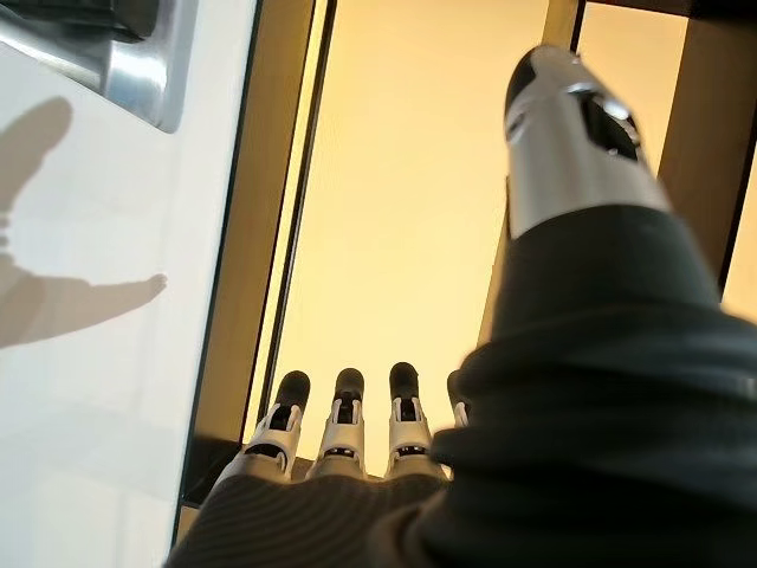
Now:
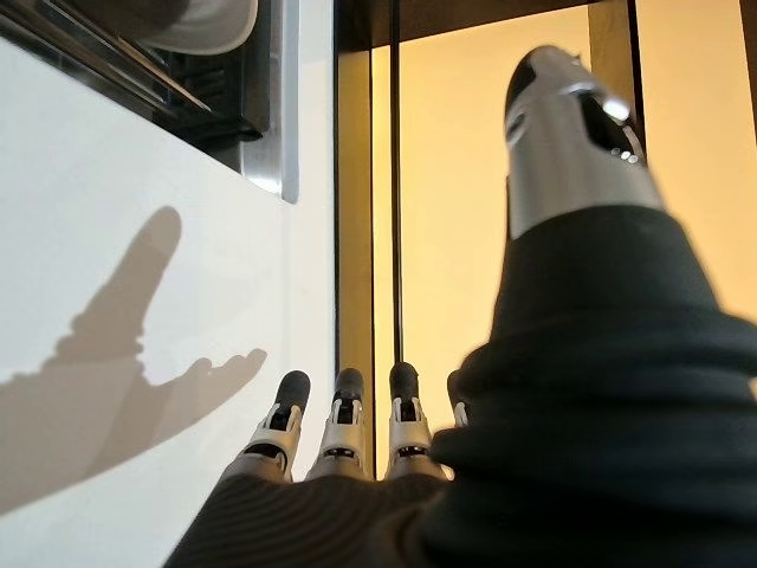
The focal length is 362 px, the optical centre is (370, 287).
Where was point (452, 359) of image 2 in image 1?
[343, 329]
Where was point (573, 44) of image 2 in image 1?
[524, 26]
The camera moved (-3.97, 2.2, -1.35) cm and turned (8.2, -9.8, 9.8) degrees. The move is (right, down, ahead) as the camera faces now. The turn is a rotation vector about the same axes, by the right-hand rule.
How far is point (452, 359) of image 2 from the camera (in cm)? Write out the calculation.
In image 1: (343, 329)
Lens distortion: small
Corrected for the turn = (343, 329) rotated by (-8.2, 9.8, -9.8) degrees = (417, 382)
Shift in x = 417 − 452 = -35 px
Pixels from centre = 417 − 370 = 47 px
Depth = (focal length × move right − pixels from centre × move ahead) ÷ shift = (362 × (-3.97) − 47 × (-1.35)) ÷ (-35) = (-1437.14 − (-63.45)) ÷ (-35) = -1373.69 ÷ (-35) = 39.2 cm
